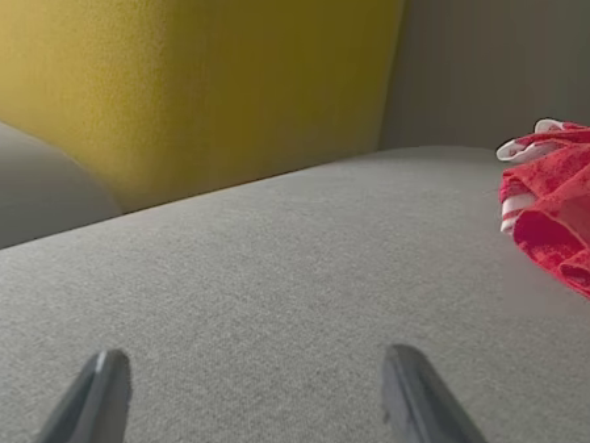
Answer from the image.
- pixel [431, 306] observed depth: 10.1 in
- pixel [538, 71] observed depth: 26.3 in
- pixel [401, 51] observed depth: 29.4 in
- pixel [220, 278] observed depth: 10.4 in
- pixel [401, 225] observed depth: 13.8 in
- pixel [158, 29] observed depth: 21.2 in
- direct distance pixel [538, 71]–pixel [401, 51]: 5.9 in
